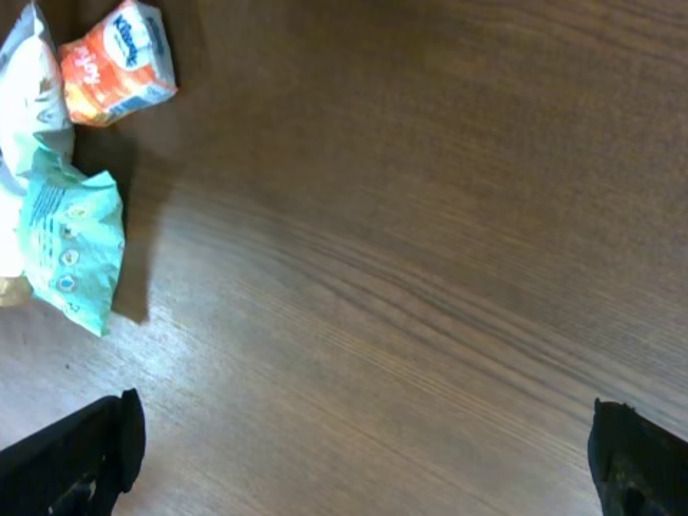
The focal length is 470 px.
to avoid bumping into the orange packet @ column 116, row 63, should the gripper go left or right?
[A] left
[B] right
B
Which vertical direction in the image leads the gripper away from the orange packet @ column 116, row 63?
[A] up
[B] down
B
Is the claw left of the teal packet @ column 70, row 231?
[A] No
[B] Yes
A
